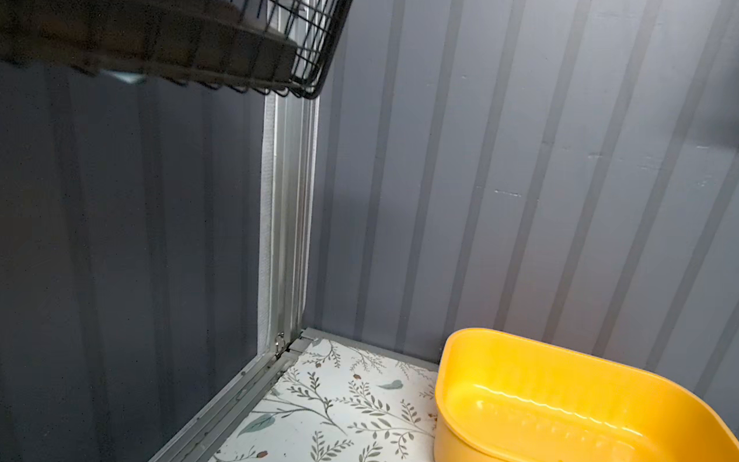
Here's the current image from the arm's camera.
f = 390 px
Query: How far off is pixel (104, 253) from whoever took this picture? A rough figure will do. Reply in plain English.
Result: Depth: 287 mm.
Query: Find the depth of pixel (188, 414). A rough figure will do. Reply in plain English.
Result: I'd say 390 mm.
Query: From where the camera sits, does pixel (148, 221) lie nearer than pixel (551, 176)? Reply YES or NO.
Result: YES
Query: Say the depth of pixel (411, 142). A rough figure will do. Reply in plain English.
Result: It's about 433 mm away.
Query: the depth at pixel (469, 117)? A rough figure will do. Reply in plain English.
Result: Its depth is about 408 mm.
Query: Pixel (6, 252) — depth? A rough figure will do. Reply in plain English.
Result: Around 231 mm.
Query: What is the distance between pixel (6, 252) and pixel (551, 176), measured point to point? A rough figure will do. Reply in plain English.
Result: It comes to 421 mm.
